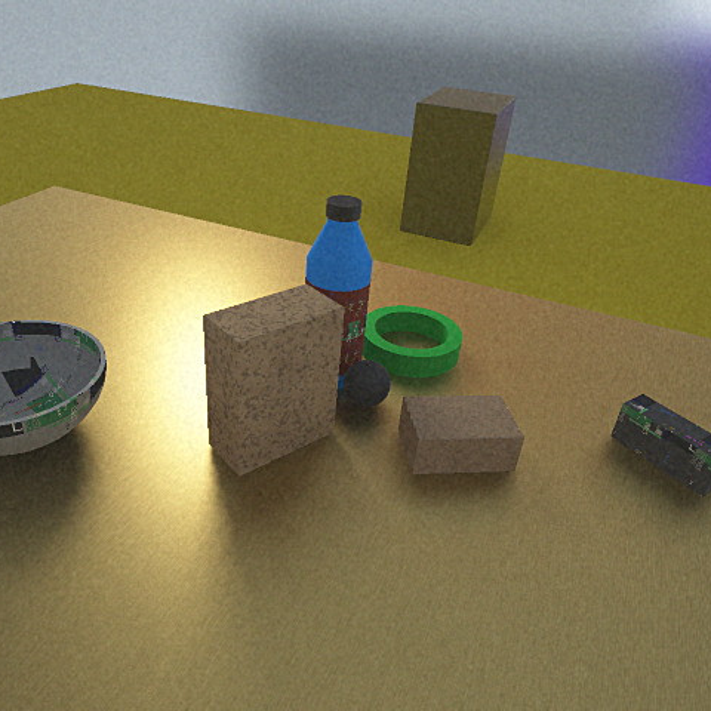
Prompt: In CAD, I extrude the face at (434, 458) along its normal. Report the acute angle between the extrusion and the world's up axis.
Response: roughly 90°

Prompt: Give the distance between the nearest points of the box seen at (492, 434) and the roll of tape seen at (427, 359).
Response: roughly 0.080 m

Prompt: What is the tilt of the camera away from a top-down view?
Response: roughly 58°

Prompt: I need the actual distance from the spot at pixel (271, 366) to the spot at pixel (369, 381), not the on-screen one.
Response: roughly 0.123 m

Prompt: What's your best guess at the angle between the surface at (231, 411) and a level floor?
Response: roughly 90°

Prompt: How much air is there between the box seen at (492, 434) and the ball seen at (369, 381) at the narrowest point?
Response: roughly 0.025 m

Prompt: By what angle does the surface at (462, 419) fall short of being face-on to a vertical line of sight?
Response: roughly 0°

